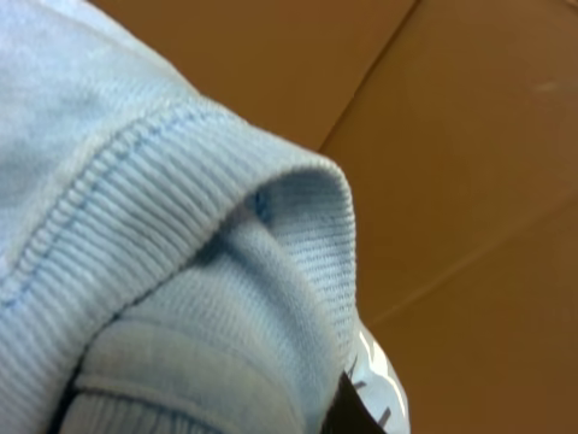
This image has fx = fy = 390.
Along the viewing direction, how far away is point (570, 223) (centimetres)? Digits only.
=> 35.4
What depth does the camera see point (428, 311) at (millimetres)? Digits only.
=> 435
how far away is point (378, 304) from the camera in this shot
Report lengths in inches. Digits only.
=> 18.1
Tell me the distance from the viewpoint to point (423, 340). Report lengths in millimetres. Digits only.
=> 444
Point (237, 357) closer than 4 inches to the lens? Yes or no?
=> Yes.
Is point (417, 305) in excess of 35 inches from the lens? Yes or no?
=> No.
